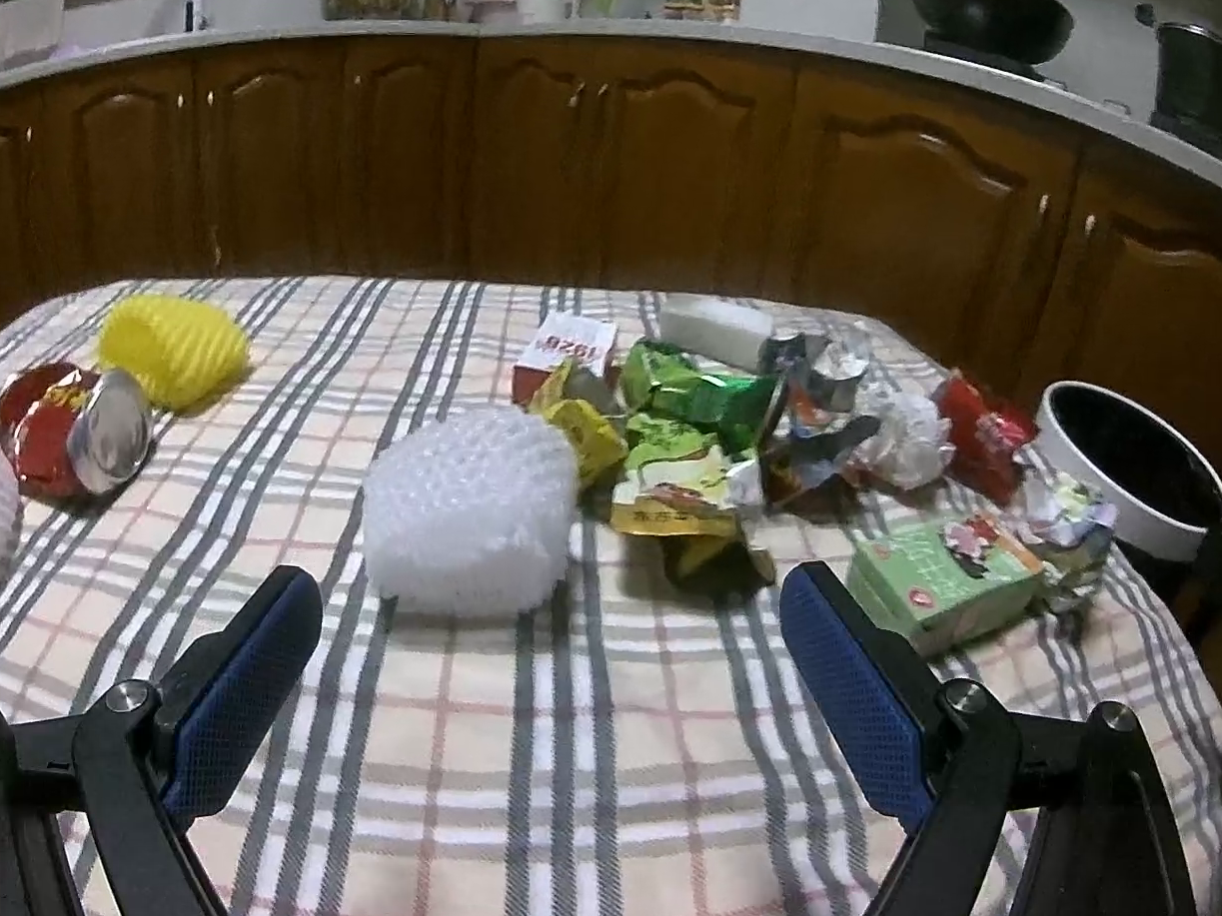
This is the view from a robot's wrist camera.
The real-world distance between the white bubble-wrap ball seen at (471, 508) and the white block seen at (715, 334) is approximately 27.3 centimeters.
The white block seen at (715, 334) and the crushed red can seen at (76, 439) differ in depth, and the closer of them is the crushed red can.
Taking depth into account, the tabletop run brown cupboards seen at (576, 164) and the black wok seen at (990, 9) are 90.4 centimeters apart.
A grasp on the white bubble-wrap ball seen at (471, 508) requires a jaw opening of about 7.6 centimeters.
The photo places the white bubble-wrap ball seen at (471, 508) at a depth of 19.9 centimeters.
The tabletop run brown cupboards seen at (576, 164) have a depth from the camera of 126.0 centimeters.
